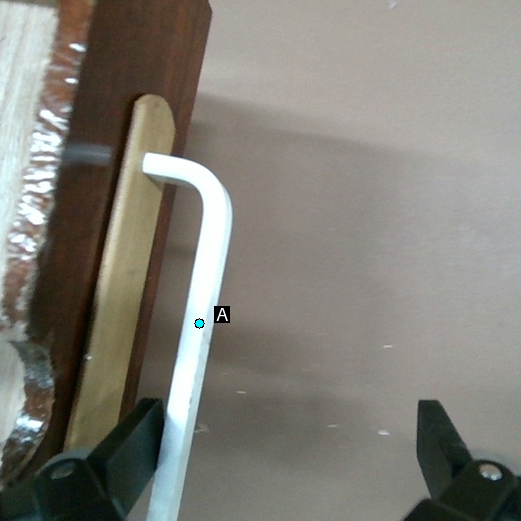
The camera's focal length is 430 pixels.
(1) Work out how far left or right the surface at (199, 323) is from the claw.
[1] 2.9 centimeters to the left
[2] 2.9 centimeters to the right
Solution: 1
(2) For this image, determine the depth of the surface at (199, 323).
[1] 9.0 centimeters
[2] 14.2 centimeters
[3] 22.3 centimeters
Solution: 2
